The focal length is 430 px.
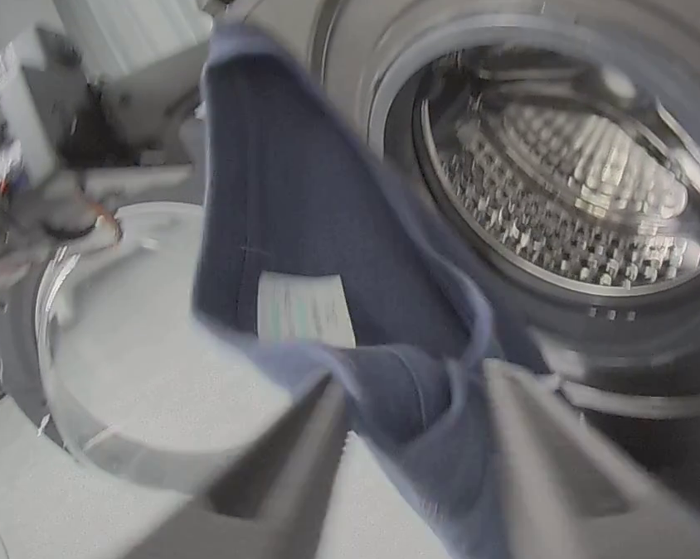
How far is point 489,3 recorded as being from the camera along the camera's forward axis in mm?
201

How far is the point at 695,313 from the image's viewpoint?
268mm

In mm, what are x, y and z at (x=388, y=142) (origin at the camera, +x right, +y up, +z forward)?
(32, 118, 362)

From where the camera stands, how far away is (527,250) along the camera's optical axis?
1.591ft

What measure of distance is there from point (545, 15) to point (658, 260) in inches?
18.14

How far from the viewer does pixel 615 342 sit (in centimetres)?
34.6

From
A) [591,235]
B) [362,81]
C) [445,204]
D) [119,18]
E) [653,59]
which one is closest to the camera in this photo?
[653,59]

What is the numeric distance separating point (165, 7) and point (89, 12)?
145.9 cm

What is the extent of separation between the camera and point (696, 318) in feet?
0.851

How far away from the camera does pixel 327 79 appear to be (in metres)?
0.360

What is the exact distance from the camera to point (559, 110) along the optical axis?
0.517 m

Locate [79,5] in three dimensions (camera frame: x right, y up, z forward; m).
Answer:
(-2.098, 1.823, 2.495)

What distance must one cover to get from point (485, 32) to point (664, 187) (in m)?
0.431

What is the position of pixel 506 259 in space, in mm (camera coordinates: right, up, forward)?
(171, 17, 463)

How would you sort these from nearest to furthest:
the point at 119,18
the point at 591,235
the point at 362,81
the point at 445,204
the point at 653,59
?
the point at 653,59, the point at 362,81, the point at 445,204, the point at 591,235, the point at 119,18

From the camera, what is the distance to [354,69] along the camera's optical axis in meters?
0.328

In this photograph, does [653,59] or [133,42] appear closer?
[653,59]

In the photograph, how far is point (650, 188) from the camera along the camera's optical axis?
491 millimetres

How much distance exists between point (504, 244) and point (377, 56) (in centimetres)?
26.8

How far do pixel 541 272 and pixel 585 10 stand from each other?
1.058 ft

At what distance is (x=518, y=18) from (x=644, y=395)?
357 millimetres

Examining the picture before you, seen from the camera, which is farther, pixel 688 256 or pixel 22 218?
pixel 688 256

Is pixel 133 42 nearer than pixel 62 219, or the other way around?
pixel 62 219
